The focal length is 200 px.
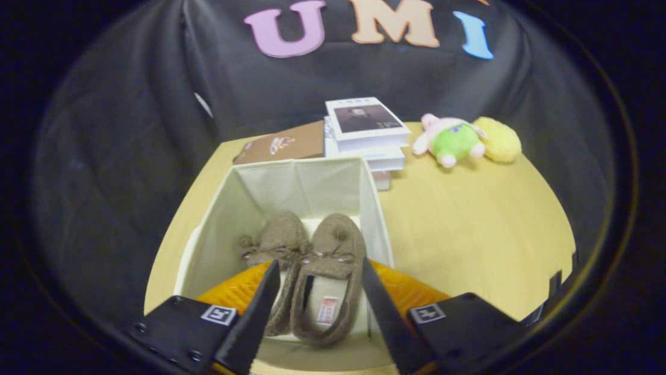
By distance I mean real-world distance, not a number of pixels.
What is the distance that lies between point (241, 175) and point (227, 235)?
10.8 centimetres

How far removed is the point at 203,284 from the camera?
15.5 centimetres

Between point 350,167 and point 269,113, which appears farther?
point 269,113

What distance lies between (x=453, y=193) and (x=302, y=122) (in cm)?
70.1

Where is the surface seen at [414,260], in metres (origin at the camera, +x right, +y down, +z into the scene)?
(0.143, 0.145, 0.303)

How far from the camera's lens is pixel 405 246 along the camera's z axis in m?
0.33

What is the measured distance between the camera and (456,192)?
15.80 inches

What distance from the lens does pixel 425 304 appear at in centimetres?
7.3

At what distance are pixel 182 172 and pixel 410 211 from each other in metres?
0.81

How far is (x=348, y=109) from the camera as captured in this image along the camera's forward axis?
520mm

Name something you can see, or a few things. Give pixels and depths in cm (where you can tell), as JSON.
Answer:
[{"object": "open storage box", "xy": [380, 217]}, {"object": "plush toy", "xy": [458, 141], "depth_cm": 40.9}, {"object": "wooden table", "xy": [480, 229], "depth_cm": 32.2}]

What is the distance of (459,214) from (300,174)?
0.34m

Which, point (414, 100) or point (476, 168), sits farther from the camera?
point (414, 100)

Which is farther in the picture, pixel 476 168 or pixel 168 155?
pixel 168 155

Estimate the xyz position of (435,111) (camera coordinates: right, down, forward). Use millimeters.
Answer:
(455, -384, 734)

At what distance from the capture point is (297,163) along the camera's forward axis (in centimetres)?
26.6

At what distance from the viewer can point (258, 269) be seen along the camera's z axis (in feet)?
0.40

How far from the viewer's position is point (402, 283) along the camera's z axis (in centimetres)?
10.0
